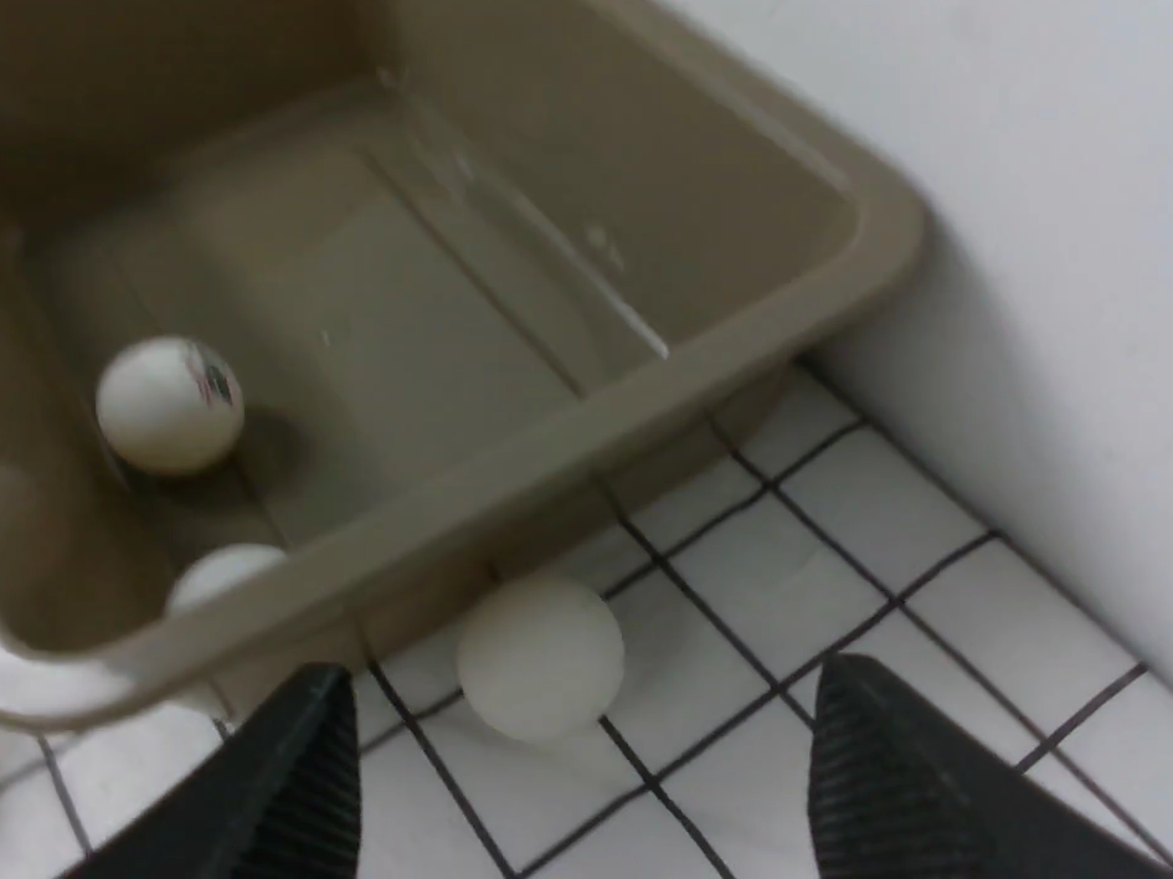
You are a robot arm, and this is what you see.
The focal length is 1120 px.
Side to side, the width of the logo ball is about 4 centimeters.
